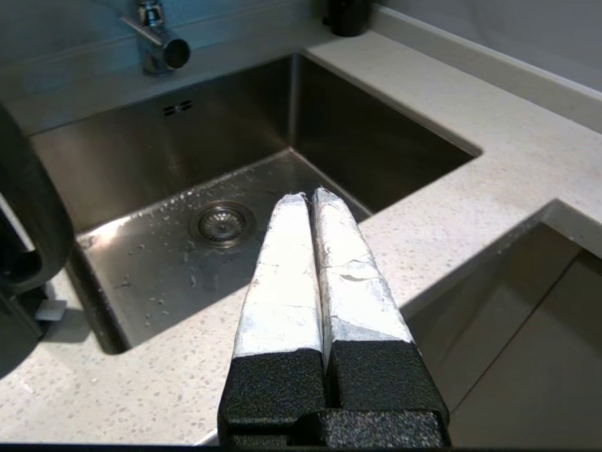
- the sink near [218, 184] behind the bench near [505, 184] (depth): 285 mm
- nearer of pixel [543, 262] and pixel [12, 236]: pixel [12, 236]
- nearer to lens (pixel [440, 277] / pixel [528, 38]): pixel [440, 277]
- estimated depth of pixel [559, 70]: 622 mm
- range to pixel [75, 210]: 642 mm
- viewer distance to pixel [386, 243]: 432 mm
